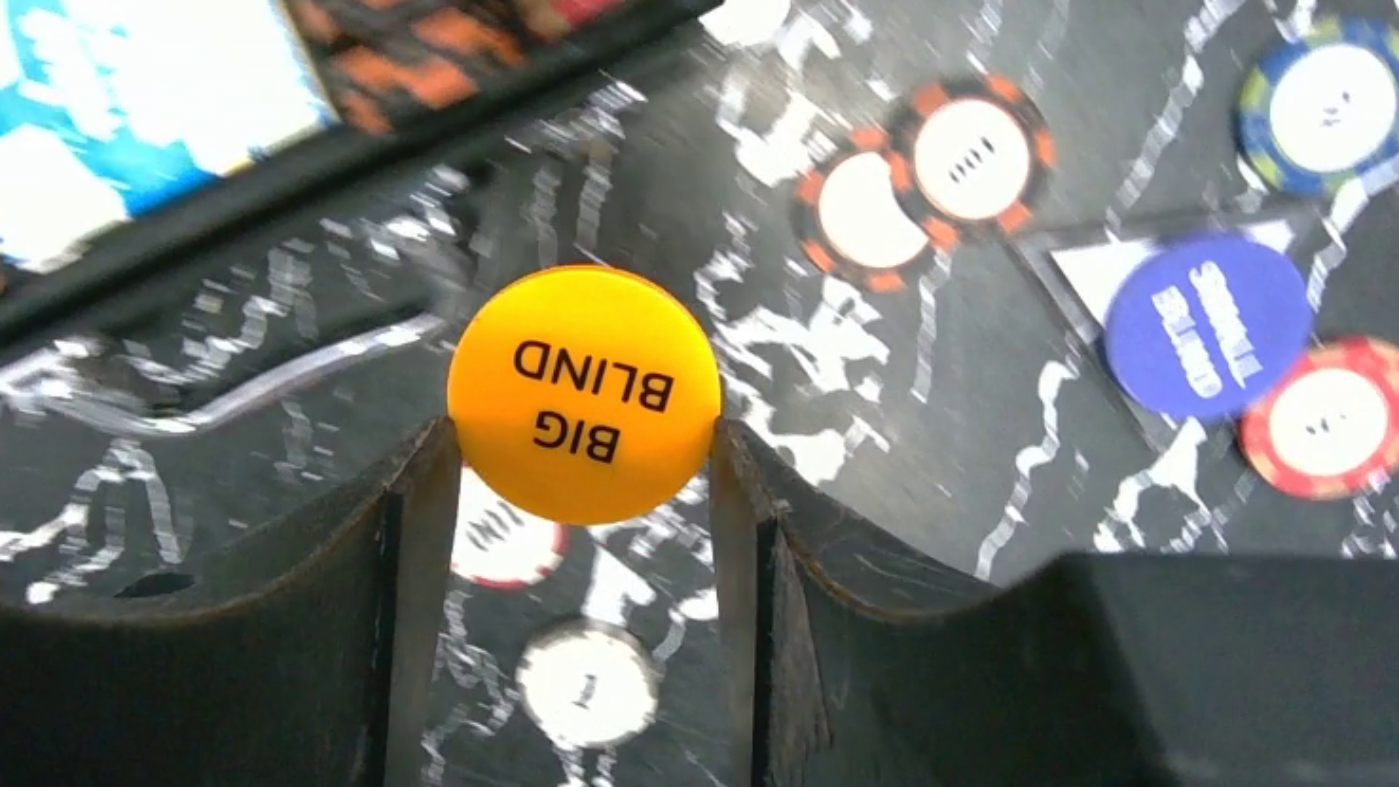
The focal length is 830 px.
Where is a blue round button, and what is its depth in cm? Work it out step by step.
Pixel: (1206, 323)
Edges: (1150, 257), (1265, 395)
Size in the image = sqrt((1265 - 1150)^2 + (395 - 257)^2) = 180 px
Physical size ≈ 4.6 cm
Depth = focal length * physical size / size in the image = 830 * 4.6 / 180 = 21.2 cm
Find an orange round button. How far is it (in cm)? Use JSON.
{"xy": [584, 389], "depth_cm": 14.1}
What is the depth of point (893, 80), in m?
0.20
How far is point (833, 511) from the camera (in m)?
0.10
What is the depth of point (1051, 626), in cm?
3.6
